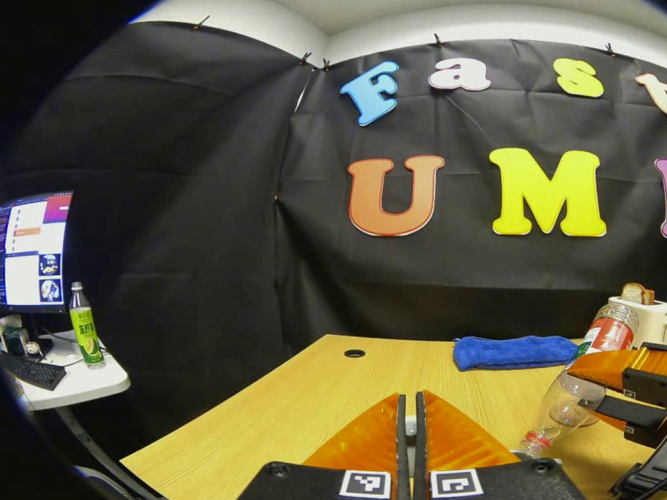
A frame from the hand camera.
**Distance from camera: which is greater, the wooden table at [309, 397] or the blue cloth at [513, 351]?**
The blue cloth is deeper.

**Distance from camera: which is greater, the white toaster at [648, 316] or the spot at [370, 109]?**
The spot at [370, 109] is deeper.

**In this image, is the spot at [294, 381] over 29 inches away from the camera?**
no

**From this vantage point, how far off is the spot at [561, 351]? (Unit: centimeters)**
Roughly 45.2 centimeters.

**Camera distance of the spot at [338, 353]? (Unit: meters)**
0.663 meters, roughly.

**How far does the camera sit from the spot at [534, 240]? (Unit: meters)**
Somewhere near 0.621 meters.

